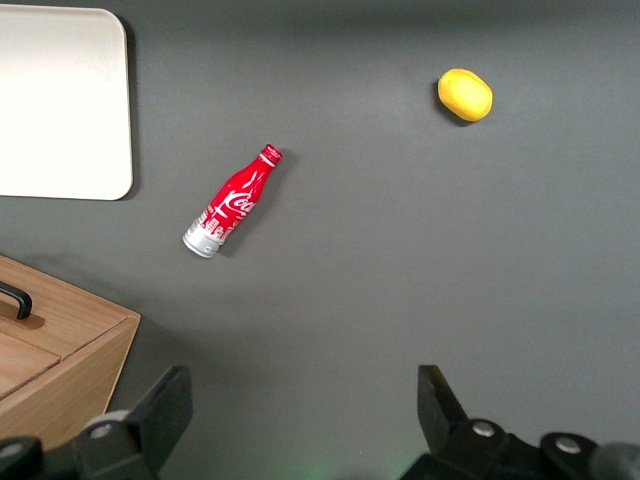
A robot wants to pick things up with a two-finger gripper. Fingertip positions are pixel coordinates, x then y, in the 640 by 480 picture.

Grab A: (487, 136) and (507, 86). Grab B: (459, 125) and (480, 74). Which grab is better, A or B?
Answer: B

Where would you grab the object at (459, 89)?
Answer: [[445, 117], [479, 74]]

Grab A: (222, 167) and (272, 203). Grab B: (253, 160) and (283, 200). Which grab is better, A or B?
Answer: A

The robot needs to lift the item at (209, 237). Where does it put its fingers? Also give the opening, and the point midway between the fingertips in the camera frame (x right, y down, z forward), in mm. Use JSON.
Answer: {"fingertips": [[217, 184], [255, 216]], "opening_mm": 71, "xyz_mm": [-128, -58, 560]}

